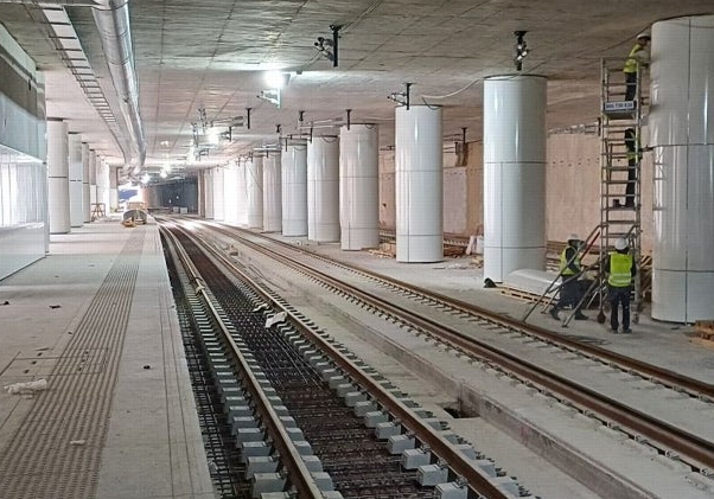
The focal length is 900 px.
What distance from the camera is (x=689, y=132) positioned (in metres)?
13.6

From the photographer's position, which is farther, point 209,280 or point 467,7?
point 209,280

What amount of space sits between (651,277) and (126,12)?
9811mm

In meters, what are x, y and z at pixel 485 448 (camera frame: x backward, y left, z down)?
(-8.10, -1.17, 1.80)

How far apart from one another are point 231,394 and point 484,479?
3.86 metres

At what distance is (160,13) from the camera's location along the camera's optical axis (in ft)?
49.8

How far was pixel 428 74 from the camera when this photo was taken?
73.5ft

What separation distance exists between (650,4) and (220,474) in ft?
33.7

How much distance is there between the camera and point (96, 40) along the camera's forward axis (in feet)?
62.8

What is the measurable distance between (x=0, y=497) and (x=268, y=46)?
1433cm

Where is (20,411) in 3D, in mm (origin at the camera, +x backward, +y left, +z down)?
(-7786, 2850, 1381)

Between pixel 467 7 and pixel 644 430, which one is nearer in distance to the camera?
pixel 644 430

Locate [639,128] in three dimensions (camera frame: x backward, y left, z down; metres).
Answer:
(-14.96, -4.77, -2.04)

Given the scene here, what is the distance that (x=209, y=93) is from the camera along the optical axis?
2706 cm

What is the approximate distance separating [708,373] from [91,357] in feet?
23.1

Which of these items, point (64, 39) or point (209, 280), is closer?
point (64, 39)

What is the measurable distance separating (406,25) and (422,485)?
36.1ft

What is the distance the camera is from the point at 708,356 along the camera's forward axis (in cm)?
1125

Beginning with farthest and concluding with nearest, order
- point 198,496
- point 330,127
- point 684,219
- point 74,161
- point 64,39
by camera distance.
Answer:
1. point 74,161
2. point 330,127
3. point 64,39
4. point 684,219
5. point 198,496

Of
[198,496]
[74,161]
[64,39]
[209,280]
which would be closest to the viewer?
[198,496]

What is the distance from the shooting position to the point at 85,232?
46.9m

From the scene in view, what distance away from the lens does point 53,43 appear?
70.0 feet

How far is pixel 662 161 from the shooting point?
1400 centimetres
